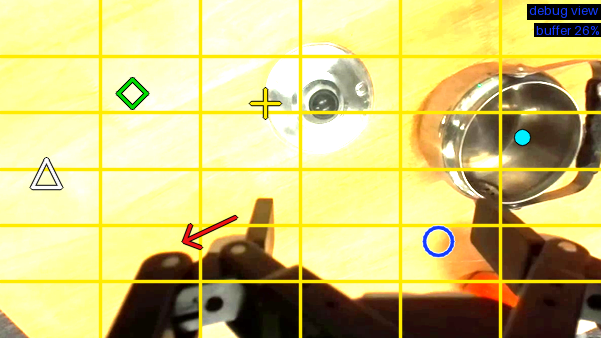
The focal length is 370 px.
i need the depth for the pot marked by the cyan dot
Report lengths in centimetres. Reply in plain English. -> The camera sees the pot marked by the cyan dot at a depth of 33.4 cm.
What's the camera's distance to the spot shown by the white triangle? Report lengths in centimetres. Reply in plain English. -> Measured from the camera, the spot shown by the white triangle is 34.2 cm away.
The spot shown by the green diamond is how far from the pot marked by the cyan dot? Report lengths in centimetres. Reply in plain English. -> The segment joining the pot marked by the cyan dot and the spot shown by the green diamond has a length of 34.7 cm.
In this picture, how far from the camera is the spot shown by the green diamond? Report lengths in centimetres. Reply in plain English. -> The spot shown by the green diamond lies at roughly 32.1 cm from the camera.
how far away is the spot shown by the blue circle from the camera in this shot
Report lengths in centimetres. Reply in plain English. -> The camera sees the spot shown by the blue circle at a depth of 39.5 cm.
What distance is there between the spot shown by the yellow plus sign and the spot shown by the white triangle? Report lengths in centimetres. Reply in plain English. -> A straight line from the spot shown by the yellow plus sign to the spot shown by the white triangle would be 20.8 cm long.
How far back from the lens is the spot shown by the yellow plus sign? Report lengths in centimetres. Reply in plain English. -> The distance from the camera to the spot shown by the yellow plus sign is 32.0 cm.
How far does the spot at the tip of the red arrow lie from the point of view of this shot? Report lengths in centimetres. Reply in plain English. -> Relative to the camera, the spot at the tip of the red arrow sits at a depth of 37.5 cm.
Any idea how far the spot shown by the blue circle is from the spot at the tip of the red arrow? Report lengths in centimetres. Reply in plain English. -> The spot shown by the blue circle and the spot at the tip of the red arrow sit about 26.5 cm from each other.
